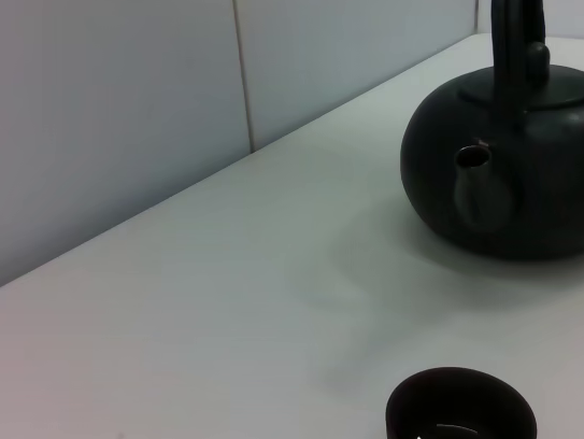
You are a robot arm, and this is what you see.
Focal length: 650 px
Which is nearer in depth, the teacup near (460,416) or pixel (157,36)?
teacup near (460,416)
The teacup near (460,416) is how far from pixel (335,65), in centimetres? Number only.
39.7
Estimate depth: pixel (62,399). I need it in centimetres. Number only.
30.0
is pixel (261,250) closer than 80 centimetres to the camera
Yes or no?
Yes
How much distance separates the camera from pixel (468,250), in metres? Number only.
0.372
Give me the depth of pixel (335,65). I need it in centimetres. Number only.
59.1
